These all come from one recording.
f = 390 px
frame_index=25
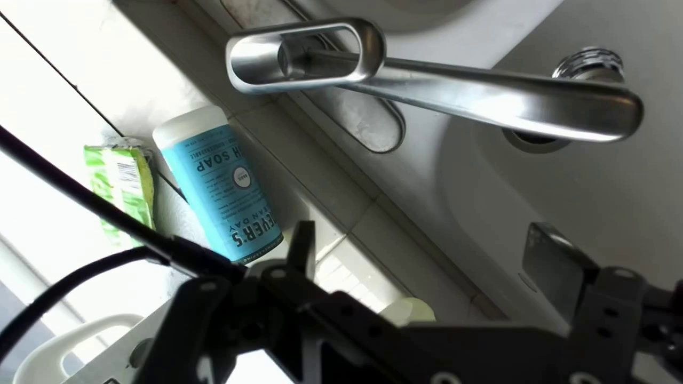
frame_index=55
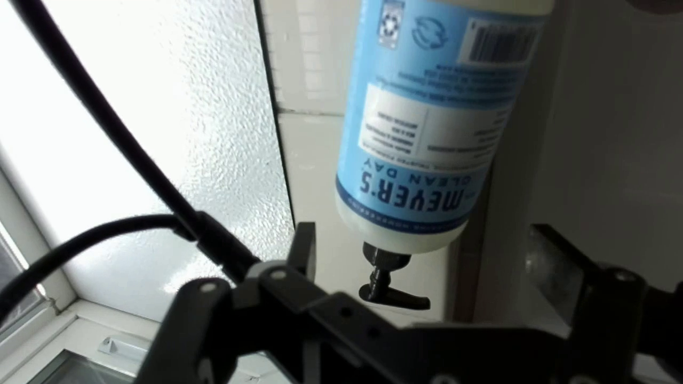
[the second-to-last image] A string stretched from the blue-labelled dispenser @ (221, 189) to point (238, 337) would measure 8.9 inches.
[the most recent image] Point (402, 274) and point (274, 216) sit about 3.9 inches from each other.
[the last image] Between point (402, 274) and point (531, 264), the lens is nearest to point (531, 264).
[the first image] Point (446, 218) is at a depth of 16.2 inches.
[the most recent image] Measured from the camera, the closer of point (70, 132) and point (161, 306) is point (70, 132).
